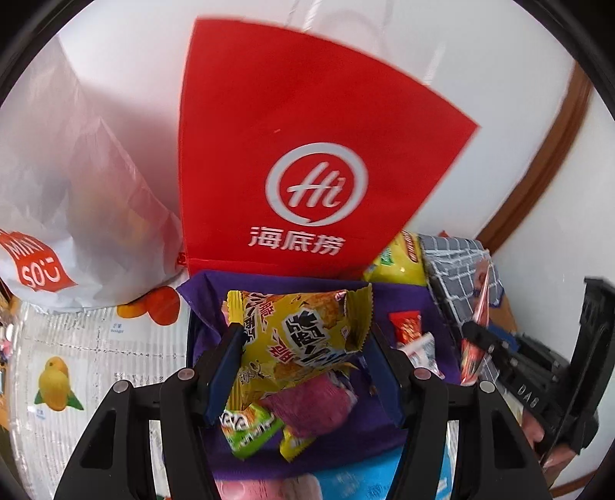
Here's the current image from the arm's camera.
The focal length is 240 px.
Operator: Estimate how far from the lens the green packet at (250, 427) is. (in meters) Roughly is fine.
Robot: 0.14 meters
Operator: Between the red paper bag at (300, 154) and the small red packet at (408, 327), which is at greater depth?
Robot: the small red packet
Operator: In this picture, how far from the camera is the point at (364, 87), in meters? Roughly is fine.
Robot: 0.12 meters
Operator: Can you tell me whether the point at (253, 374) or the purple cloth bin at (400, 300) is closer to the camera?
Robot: the point at (253, 374)
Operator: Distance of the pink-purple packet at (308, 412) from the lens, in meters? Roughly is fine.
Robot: 0.16 meters
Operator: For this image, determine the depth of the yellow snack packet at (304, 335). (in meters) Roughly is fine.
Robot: 0.10 meters
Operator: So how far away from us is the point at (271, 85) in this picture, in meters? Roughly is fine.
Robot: 0.11 meters
